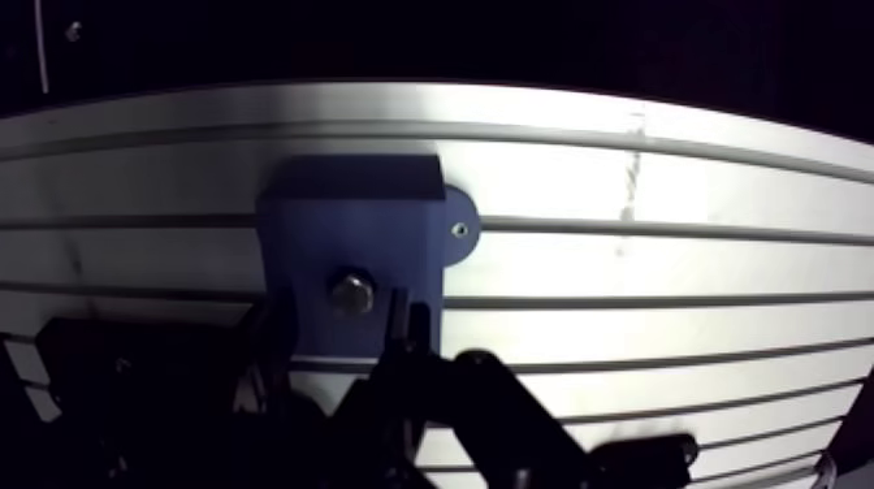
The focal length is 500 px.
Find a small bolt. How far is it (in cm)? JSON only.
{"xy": [353, 289], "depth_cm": 19.1}
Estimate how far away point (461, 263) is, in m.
0.277
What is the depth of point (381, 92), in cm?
23.5
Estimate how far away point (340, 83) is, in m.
0.233
